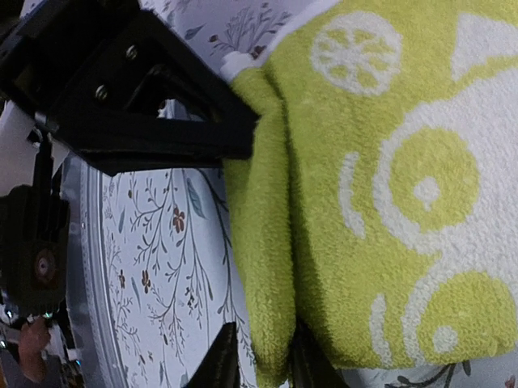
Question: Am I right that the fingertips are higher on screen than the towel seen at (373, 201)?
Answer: No.

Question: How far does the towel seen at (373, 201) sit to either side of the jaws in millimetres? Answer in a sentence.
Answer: Relative to the jaws, the side-to-side position of the towel is 30 mm right.

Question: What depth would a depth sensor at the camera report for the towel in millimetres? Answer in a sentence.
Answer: From the viewpoint of this photo, the towel is 72 mm away.

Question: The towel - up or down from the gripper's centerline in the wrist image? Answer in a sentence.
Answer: In the wrist camera frame, the gripper points at the towel by going up.

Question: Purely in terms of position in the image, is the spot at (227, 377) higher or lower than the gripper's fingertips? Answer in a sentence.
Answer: In the image, the spot at (227, 377) appears lower than the gripper's fingertips.

